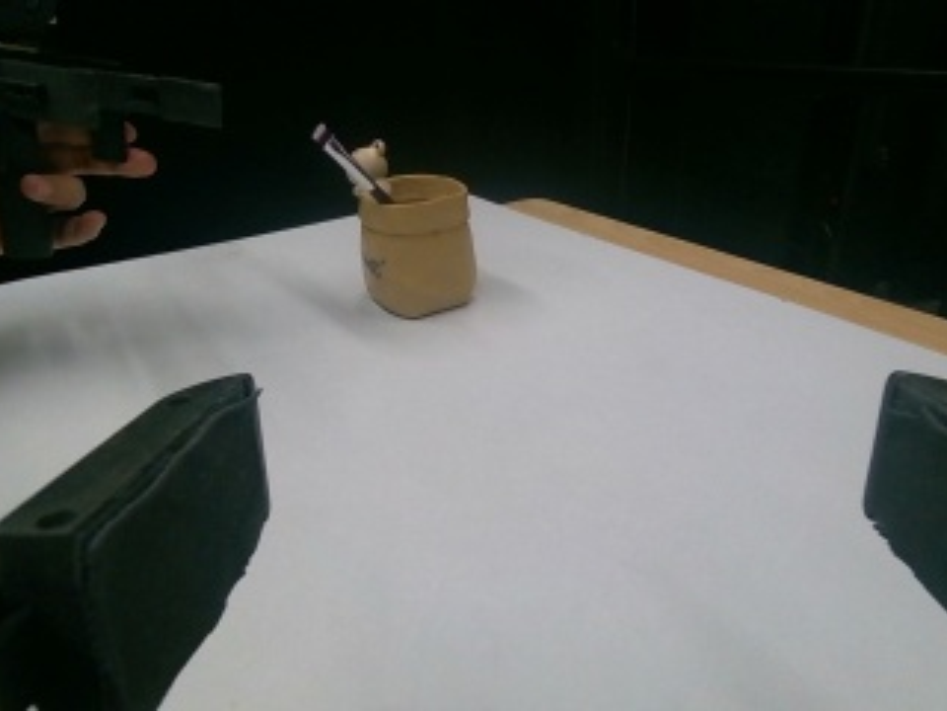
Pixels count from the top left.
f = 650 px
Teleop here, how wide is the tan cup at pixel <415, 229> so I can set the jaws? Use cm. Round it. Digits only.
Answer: 7
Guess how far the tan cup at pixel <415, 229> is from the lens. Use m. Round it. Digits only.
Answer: 0.40
